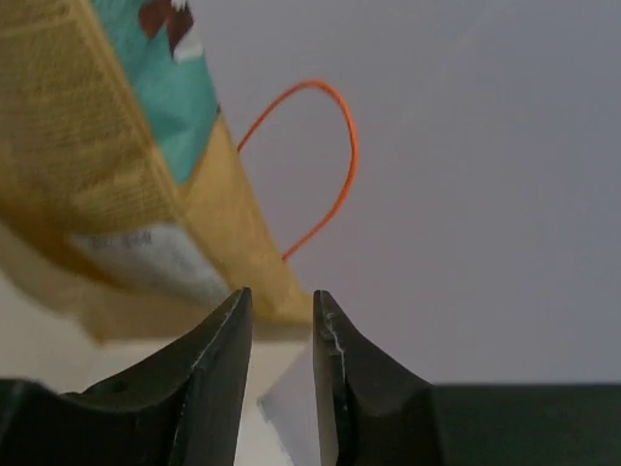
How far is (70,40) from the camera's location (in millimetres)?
164

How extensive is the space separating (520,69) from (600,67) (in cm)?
5.1

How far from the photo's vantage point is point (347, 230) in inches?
17.72

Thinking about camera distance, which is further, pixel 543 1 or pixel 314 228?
pixel 314 228

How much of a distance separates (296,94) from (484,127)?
0.667 feet

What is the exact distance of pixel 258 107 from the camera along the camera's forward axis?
52.8 centimetres

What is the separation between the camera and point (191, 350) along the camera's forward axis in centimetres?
9.3

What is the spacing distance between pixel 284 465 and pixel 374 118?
0.367 meters

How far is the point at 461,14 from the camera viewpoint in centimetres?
36.7

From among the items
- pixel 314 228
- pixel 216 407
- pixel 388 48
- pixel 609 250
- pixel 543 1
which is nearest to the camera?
pixel 216 407

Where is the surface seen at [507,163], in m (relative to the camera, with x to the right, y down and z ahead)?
(0.141, -0.050, 0.346)

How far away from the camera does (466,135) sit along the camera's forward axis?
367 mm

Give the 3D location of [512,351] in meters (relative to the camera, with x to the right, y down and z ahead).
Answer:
(0.147, 0.086, 0.346)

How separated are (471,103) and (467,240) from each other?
0.338ft

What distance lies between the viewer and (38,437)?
0.120ft

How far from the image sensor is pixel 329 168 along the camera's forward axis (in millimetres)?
463

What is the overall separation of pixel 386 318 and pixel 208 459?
35.0cm

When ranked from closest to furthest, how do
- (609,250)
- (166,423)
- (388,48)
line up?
(166,423) < (609,250) < (388,48)

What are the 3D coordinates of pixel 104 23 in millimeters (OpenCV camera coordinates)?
(-71, -72, 166)

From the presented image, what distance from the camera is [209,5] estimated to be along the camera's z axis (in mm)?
575

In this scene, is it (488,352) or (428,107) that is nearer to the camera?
(488,352)

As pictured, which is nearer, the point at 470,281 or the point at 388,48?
the point at 470,281

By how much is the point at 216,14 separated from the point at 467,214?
1.275 ft
